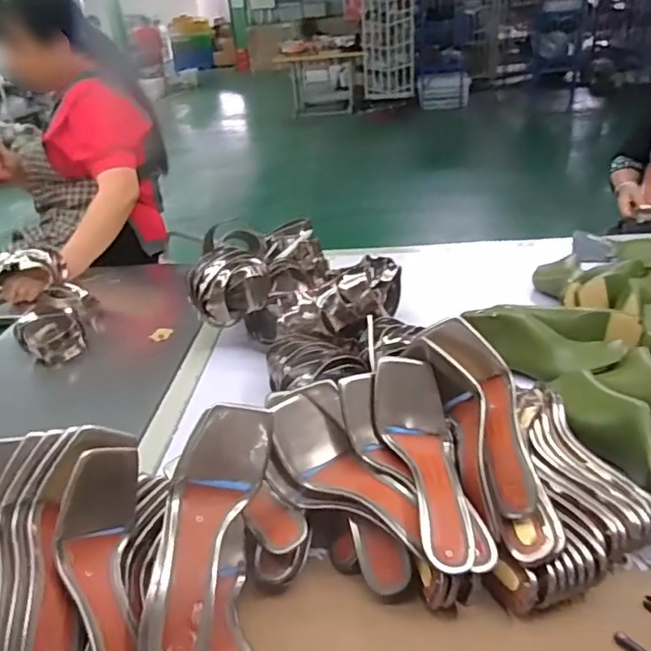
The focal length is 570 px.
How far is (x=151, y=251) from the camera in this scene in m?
1.509

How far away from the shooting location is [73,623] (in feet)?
1.583

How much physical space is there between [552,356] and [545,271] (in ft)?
1.010

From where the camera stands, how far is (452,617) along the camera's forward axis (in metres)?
0.520

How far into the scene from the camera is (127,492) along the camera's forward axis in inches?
22.12

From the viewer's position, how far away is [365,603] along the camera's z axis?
0.538m

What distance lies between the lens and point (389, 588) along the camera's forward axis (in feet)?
1.755

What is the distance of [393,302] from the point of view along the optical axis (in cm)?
99.8

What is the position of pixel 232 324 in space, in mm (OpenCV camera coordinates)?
(-164, -2, 1013)

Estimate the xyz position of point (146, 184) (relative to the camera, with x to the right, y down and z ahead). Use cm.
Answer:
(-47.6, -37.5, 152.6)

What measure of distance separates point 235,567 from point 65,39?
144.1 centimetres

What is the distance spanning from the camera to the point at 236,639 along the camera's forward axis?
496 millimetres

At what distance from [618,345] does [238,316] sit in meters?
0.605

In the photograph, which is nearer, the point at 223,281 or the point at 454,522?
the point at 454,522

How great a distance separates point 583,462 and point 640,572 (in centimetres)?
11.6

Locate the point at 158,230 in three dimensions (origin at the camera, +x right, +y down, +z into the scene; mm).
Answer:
(-455, -260, 1563)

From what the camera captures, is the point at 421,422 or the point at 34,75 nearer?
the point at 421,422

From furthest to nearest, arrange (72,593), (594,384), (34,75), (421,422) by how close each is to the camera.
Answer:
(34,75), (594,384), (421,422), (72,593)

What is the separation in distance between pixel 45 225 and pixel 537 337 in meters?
1.244

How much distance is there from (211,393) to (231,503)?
33.0 centimetres

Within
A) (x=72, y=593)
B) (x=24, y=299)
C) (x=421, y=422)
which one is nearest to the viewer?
(x=72, y=593)

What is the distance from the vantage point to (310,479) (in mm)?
578

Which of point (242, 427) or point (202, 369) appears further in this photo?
point (202, 369)
